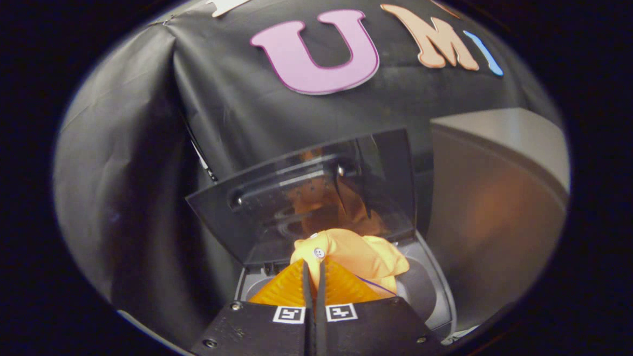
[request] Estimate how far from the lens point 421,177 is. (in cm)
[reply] 48.6 centimeters
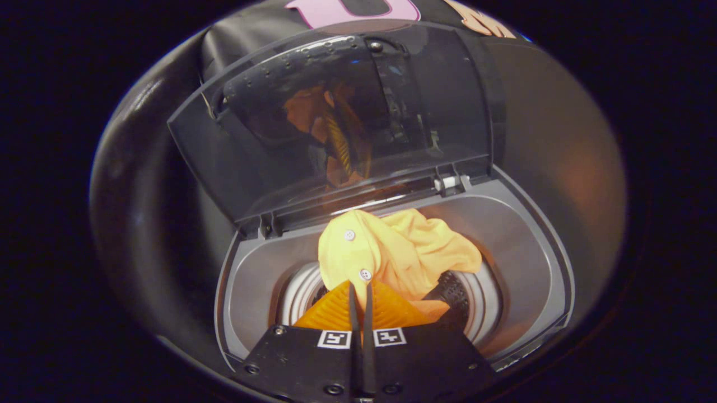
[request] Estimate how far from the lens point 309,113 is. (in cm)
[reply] 13.5 centimeters
